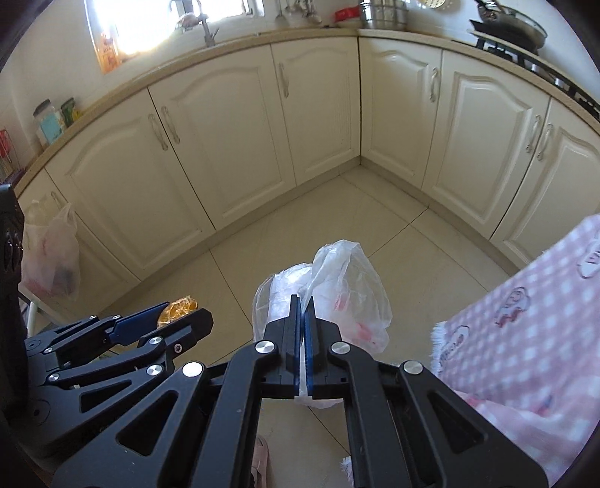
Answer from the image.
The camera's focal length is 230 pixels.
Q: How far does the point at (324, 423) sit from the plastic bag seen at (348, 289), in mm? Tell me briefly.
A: Approximately 661 mm.
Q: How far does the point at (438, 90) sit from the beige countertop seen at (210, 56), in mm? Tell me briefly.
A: Approximately 775 mm.
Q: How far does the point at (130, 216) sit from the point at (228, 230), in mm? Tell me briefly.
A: Approximately 446 mm.
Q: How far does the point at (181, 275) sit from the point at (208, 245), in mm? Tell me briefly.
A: Approximately 187 mm.
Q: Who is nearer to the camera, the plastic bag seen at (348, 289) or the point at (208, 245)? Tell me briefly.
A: I'd say the plastic bag seen at (348, 289).
